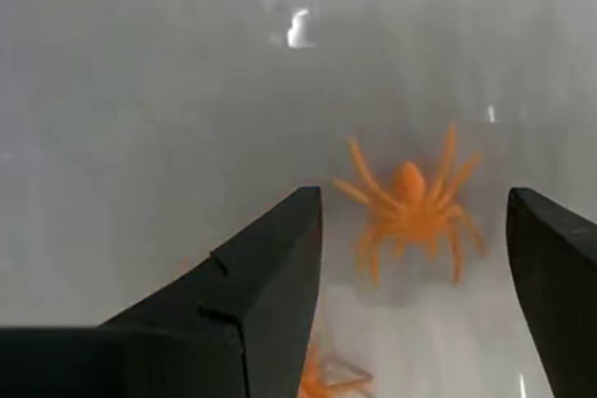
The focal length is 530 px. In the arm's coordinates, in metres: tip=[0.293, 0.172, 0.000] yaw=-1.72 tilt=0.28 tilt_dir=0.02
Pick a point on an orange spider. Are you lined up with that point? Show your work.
Orange spider: pixel (417, 212)
Spot straight below the gripper: (426, 212)
Offset right in the picture ≈ -0.002 m
Offset up in the picture ≈ 0.000 m
Picture right, in the arm's axes = (cos(yaw), sin(yaw)) = (cos(-1.72), sin(-1.72)) = (-0.149, -0.989)
Picture up, in the arm's axes = (-sin(yaw), cos(yaw)) = (0.989, -0.149)
Move = offset right × picture right + offset up × picture up = -0.002 × (-0.149, -0.989) + 0.000 × (0.989, -0.149) = (0.000, 0.002) m
Target = tip + move = (0.293, 0.172) + (0.000, 0.002) = (0.293, 0.174) m
Length of the move = √(0.000² + 0.002²) = 0.002 m
Lined up (within 0.02 m)? 0.002 < 0.02, so yes
